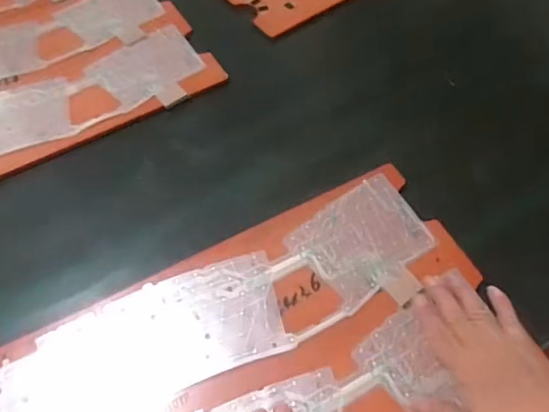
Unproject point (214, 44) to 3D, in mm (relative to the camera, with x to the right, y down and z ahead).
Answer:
(-77, -209, 671)

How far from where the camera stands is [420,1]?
0.653 meters

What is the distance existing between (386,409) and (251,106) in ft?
1.139

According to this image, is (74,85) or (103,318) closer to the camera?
(103,318)

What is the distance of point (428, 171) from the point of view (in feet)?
1.902

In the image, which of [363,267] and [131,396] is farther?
[363,267]

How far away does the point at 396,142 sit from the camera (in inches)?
23.43

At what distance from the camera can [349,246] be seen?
52.2 centimetres

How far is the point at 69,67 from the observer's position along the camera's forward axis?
0.658 meters

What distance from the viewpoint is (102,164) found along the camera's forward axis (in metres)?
0.566

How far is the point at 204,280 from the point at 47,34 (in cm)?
41.5

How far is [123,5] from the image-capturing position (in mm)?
708

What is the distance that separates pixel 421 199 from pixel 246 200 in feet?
0.628

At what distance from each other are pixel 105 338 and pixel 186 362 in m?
0.076

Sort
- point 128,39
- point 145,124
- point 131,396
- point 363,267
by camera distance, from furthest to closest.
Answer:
point 128,39 > point 145,124 > point 363,267 > point 131,396

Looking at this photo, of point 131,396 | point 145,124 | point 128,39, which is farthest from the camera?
point 128,39

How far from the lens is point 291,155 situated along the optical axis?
0.598 metres

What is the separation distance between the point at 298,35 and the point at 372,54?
10.0 cm

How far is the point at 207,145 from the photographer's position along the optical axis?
0.587 meters

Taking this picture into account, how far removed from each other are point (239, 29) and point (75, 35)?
0.697 ft

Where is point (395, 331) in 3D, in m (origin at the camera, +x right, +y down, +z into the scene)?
(0.108, 0.111, 0.480)

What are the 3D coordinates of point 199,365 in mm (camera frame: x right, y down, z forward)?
(-63, 134, 469)

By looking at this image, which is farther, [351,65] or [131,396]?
[351,65]
